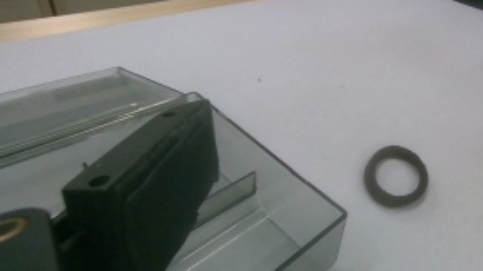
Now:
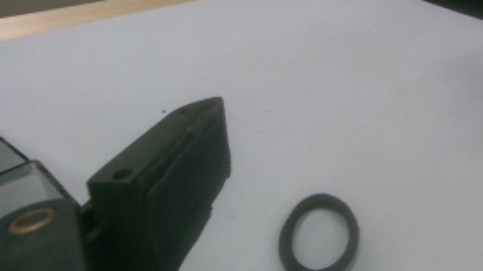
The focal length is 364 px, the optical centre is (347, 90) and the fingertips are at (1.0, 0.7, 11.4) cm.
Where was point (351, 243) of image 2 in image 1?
[422, 183]
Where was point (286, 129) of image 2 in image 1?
[360, 99]
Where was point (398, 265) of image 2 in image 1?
[462, 203]
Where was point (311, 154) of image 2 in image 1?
[384, 118]
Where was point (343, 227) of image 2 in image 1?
[414, 172]
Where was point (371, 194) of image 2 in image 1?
[436, 152]
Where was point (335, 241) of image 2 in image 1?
[409, 180]
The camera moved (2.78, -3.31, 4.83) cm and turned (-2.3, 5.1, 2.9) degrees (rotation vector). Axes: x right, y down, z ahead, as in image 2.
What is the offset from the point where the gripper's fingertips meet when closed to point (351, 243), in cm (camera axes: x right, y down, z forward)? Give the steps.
Match in image 1: (422, 183)
Lens distortion: small
Without the rotation = (422, 183) rotated by (2.3, -5.1, -2.9) degrees = (392, 163)
Shift in y = 163 - 243 = -80 px
Pixels from centre = 163 - 90 = 73 px
Depth = (focal length * move down - pixels from centre * move ahead) / shift = (364 * (-3.31) - 73 * 4.83) / (-80) = (-1204.84 - 352.59) / (-80) = -1557.43 / (-80) = 19.5 cm
Right of the camera = (x - centre x) * depth / focal length = (351 - 347) * 19.5 / 364 = 0.2 cm
Down from the camera = (y - centre y) * depth / focal length = (243 - 90) * 19.5 / 364 = 8.2 cm
Offset = (right, down, depth) - fingertips = (0.2, 8.2, 19.5) - (1.0, 0.7, 11.4) = (-0.8, 7.5, 8.1) cm
Between the fingers? no
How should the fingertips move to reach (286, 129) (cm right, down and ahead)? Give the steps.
Match in image 1: (360, 99)
Lens distortion: small
Without the rotation = (360, 99) rotated by (2.3, -5.1, -2.9) degrees = (328, 85)
Shift in y = 85 - 129 = -44 px
Pixels from centre = 85 - 90 = -5 px
Depth = (focal length * move down - pixels from centre * move ahead) / shift = (364 * (-3.31) - (-5) * 4.83) / (-44) = (-1204.84 - (-24.15)) / (-44) = -1180.69 / (-44) = 26.8 cm
Right of the camera = (x - centre x) * depth / focal length = (286 - 347) * 26.8 / 364 = -4.5 cm
Down from the camera = (y - centre y) * depth / focal length = (129 - 90) * 26.8 / 364 = 2.9 cm
Offset = (right, down, depth) - fingertips = (-4.5, 2.9, 26.8) - (1.0, 0.7, 11.4) = (-5.5, 2.2, 15.4) cm
Between the fingers? no
